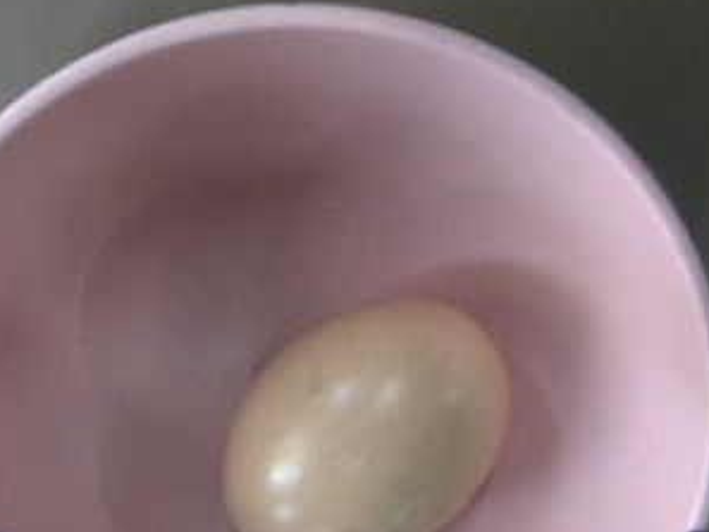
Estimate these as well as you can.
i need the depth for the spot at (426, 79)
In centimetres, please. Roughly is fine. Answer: approximately 17 cm
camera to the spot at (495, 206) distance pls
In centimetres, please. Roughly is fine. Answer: approximately 20 cm
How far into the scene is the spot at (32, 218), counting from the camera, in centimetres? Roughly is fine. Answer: approximately 18 cm
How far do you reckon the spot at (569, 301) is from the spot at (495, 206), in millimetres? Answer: approximately 21 mm
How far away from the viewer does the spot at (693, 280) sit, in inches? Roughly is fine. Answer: approximately 7 in
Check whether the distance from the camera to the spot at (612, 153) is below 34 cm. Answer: yes
